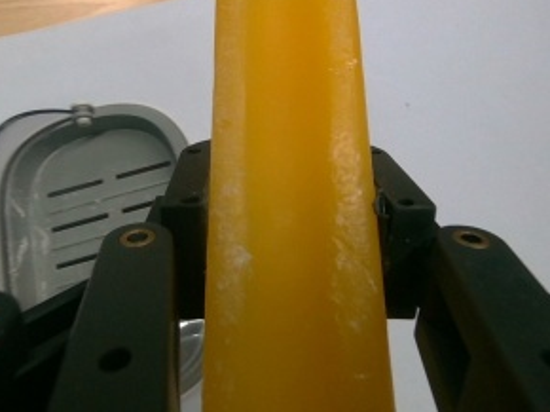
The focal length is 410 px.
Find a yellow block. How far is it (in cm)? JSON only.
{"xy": [296, 340], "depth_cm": 7.0}
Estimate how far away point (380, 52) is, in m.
0.298
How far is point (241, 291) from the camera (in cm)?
7.3
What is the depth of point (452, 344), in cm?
7.3
